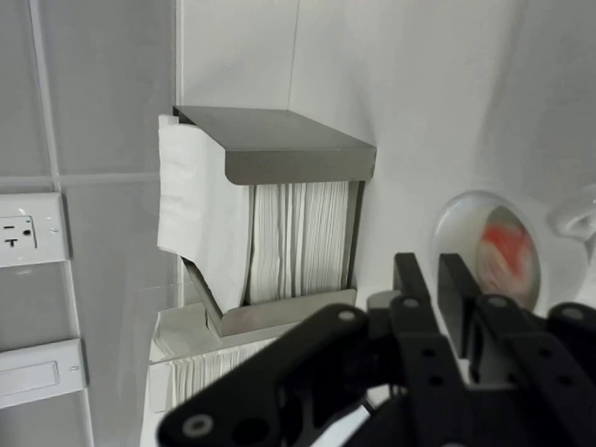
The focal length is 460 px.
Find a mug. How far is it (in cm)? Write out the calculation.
Pixel: (518, 239)
Edge pixels: (449, 202), (589, 257)
Span in the image = √((589 - 449)² + (257 - 202)²) = 150 px
Physical span ≈ 5.9 cm
Distance = focal length × physical span / span in the image = 460 × 5.9 / 150 = 18.1 cm
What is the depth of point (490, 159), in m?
0.238
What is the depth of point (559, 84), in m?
0.201
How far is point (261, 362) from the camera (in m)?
0.102
